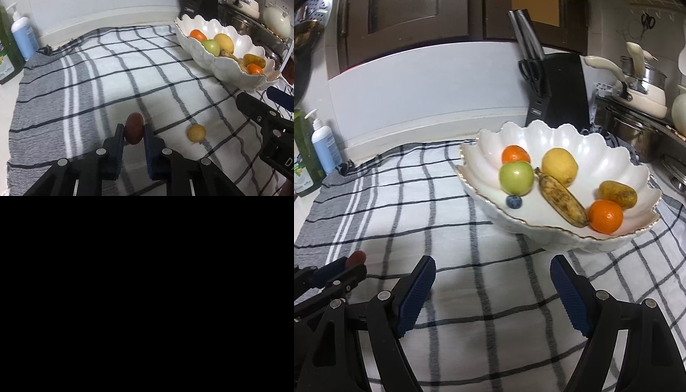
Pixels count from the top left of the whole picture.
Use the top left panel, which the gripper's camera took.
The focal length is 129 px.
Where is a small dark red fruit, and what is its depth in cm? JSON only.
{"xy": [133, 130], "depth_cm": 11.3}
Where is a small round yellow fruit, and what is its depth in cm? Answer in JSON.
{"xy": [196, 133], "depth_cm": 13.4}
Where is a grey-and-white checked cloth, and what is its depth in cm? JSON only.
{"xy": [114, 70], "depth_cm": 23.0}
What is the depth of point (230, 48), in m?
0.223
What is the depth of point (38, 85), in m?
0.207
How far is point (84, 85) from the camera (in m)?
0.206
